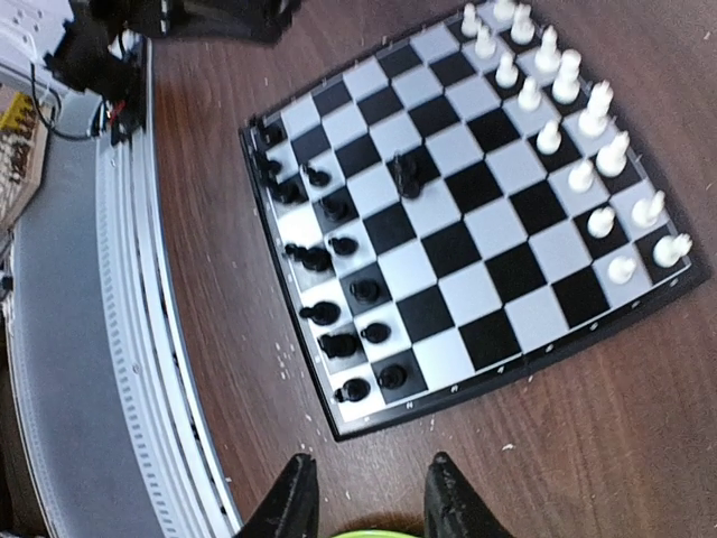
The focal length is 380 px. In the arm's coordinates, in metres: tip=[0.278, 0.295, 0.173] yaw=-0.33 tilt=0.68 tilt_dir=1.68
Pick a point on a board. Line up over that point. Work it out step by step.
Board: at (486, 266)
Spot straight below the gripper: (447, 392)
Error right in the picture ~ 0.028 m
Error up in the picture ~ 0.078 m
Picture right, in the arm's axes = (cos(yaw), sin(yaw)) = (cos(-0.33), sin(-0.33)) = (0.946, -0.324)
Picture up, in the arm's axes = (-sin(yaw), cos(yaw)) = (0.324, 0.946)
Move = error right * picture right + error up * picture up = 0.028 * (0.946, -0.324) + 0.078 * (0.324, 0.946) = (0.052, 0.065) m
Target = tip + move = (0.278, 0.295) + (0.052, 0.065) = (0.330, 0.360) m
Distance to move = sqrt(0.052**2 + 0.065**2) = 0.083 m
Already lined up (within 0.02 m)? 0.083 >= 0.02, so no
